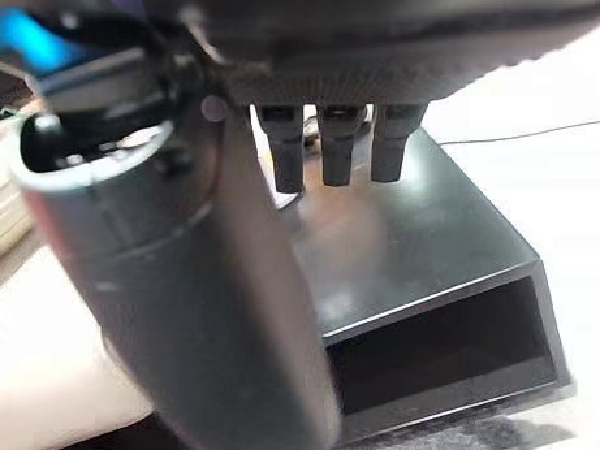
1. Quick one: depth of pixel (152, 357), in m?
Around 0.069 m.
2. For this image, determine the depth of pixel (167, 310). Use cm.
Its depth is about 6.3 cm.
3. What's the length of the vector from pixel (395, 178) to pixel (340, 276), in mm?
Looks like 314 mm.
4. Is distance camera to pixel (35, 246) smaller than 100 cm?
yes
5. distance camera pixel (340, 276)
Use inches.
I'd say 18.1 in.
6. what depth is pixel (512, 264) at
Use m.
Around 0.352 m.
